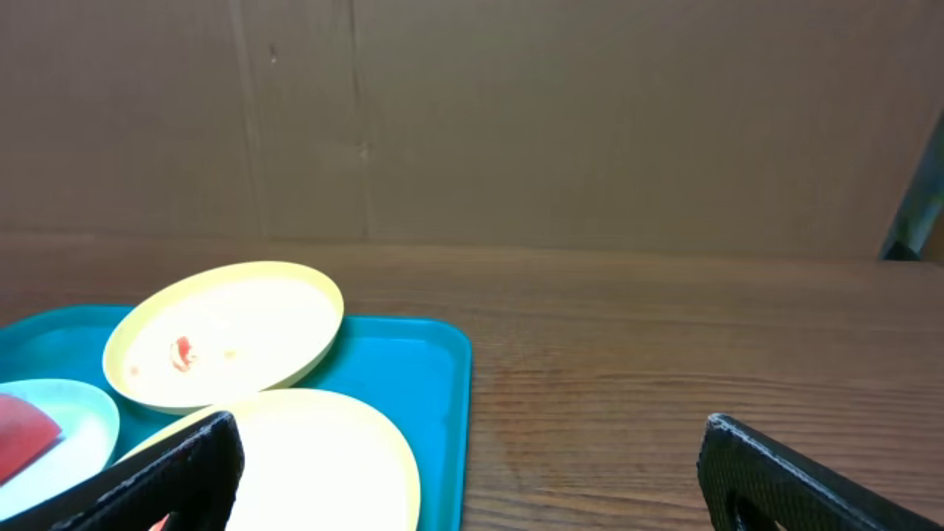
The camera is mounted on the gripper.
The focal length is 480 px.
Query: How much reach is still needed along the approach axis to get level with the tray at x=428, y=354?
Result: Something like 27.3 cm.
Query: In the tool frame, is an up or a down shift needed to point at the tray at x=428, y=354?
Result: Shift down.
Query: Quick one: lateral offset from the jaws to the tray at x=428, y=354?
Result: 3.6 cm to the left or so.
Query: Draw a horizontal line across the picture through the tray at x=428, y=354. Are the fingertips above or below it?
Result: In the picture, the fingertips are below the tray at x=428, y=354.
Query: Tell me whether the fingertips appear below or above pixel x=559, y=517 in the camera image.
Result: In the camera image, the fingertips are above pixel x=559, y=517.
